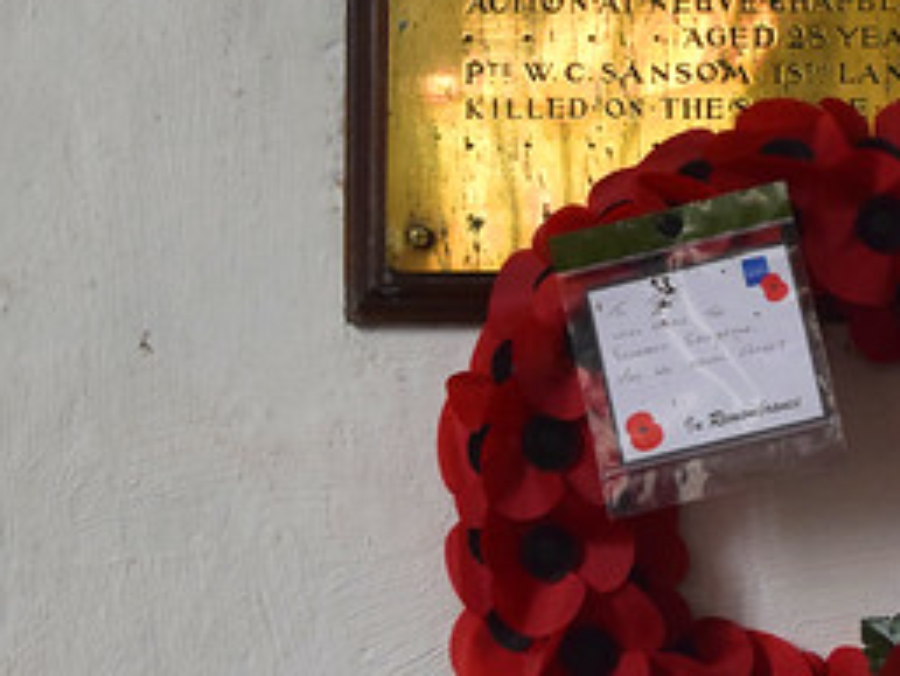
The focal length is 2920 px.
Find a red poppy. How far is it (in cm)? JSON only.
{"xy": [541, 565], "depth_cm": 148.2}
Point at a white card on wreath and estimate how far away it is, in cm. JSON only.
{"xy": [705, 355], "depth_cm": 148.1}
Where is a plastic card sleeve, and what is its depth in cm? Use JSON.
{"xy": [695, 348], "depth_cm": 148.3}
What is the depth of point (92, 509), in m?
1.555
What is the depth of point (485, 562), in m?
1.472
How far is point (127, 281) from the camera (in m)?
1.572
